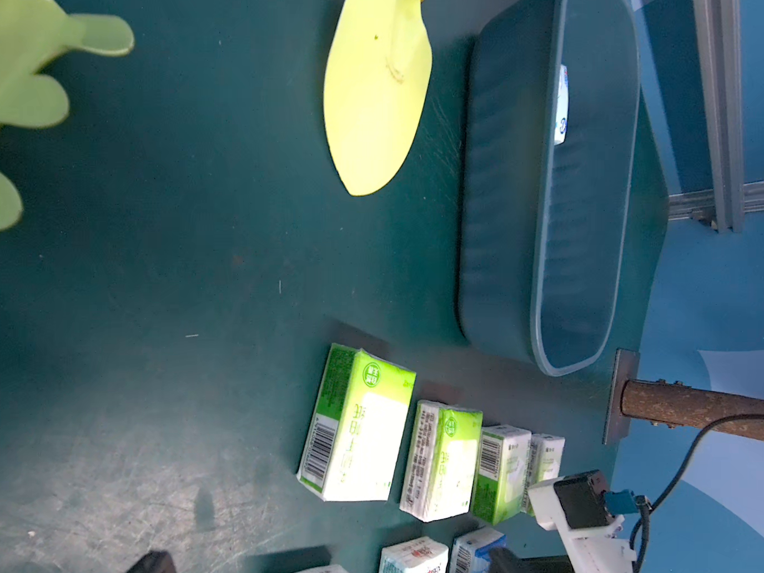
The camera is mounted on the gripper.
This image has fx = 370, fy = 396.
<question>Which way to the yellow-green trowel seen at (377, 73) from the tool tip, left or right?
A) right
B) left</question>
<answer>A)</answer>
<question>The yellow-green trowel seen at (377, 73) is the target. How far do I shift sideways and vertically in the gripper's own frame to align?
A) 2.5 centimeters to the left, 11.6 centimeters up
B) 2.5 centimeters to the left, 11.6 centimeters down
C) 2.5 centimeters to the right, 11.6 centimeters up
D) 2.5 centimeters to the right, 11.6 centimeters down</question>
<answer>C)</answer>
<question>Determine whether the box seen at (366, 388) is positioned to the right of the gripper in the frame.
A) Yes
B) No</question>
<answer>A)</answer>
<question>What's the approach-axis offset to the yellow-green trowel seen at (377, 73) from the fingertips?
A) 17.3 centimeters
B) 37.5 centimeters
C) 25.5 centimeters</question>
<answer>A)</answer>
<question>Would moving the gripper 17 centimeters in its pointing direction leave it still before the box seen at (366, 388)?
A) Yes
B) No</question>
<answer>B)</answer>
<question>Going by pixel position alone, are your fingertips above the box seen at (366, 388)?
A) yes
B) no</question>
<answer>B)</answer>
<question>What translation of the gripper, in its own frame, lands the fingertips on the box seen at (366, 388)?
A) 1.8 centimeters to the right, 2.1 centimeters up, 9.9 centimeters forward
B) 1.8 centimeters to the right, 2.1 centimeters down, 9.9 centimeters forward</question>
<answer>B)</answer>
